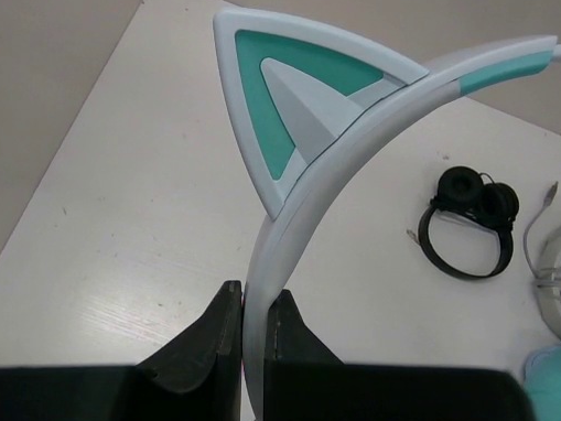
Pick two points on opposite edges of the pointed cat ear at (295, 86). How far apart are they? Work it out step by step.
True span ~ 4.0 cm
Edge pixels: (224, 11), (340, 134)
Span in pixels = sqrt((340 - 224)**2 + (134 - 11)**2) = 169 px
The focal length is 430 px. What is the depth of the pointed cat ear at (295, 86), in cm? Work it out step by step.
Depth = focal length * true span / span in pixels = 430 * 4.0 / 169 = 10.2 cm
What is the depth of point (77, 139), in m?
0.62
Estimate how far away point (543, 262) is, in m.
0.68
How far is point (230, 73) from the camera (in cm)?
10.5
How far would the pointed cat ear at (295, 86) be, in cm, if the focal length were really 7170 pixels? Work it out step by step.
Depth = focal length * true span / span in pixels = 7170 * 4.0 / 169 = 169.7 cm
